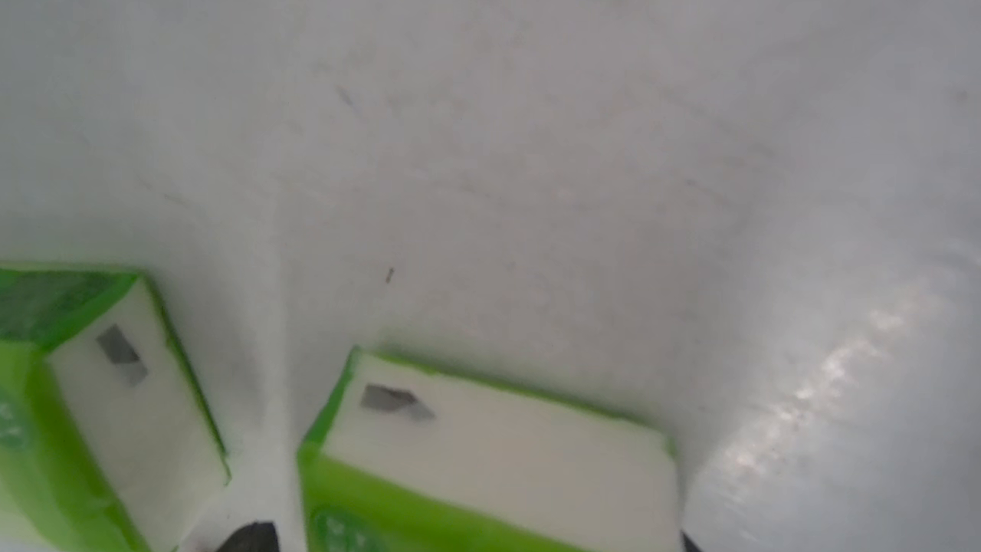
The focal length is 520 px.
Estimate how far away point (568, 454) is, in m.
0.07
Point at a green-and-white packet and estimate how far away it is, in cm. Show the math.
Pixel: (490, 515)
Opposite edges: (306, 533), (680, 533)
Size in the image = 680 − 306 = 374 px
True size ≈ 5.1 cm
Distance from the camera = focal length × true size / size in the image = 520 × 5.1 / 374 = 7.1 cm
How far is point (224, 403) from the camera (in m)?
0.11
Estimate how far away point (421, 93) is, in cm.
6.7
